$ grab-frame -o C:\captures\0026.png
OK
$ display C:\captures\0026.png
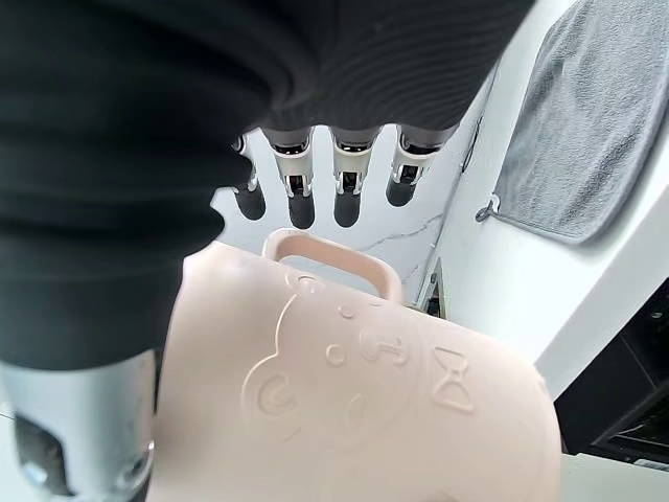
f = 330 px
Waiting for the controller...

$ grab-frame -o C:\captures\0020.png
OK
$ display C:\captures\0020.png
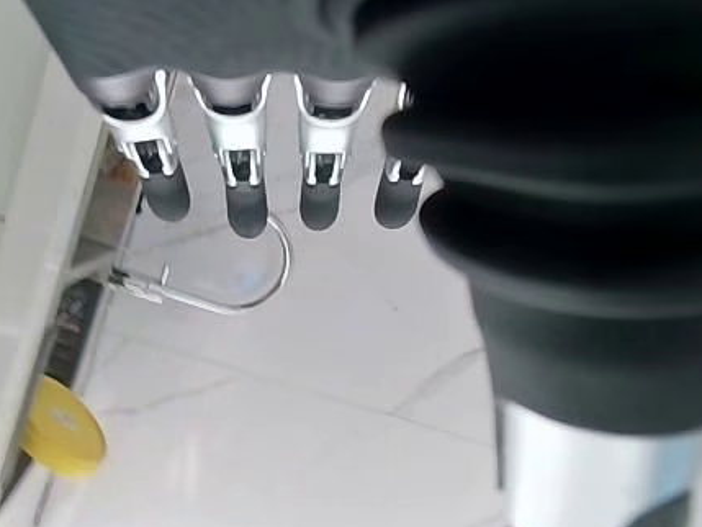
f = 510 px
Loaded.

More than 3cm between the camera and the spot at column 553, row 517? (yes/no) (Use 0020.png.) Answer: Yes.
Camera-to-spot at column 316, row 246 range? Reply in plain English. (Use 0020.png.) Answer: I'd say 100.4cm.
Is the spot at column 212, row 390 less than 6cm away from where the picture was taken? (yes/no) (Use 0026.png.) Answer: No.
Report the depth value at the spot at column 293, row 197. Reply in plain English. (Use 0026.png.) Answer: Close to 20.0cm.
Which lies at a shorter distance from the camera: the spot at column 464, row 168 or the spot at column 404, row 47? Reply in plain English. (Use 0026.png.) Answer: The spot at column 404, row 47, by the look of it.
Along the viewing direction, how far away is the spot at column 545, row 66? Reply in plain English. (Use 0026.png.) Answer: That's 35.5cm.
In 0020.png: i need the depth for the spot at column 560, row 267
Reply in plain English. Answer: Approximately 5.5cm.
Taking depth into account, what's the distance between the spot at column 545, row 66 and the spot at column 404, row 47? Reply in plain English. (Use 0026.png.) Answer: Looks like 40.9cm.
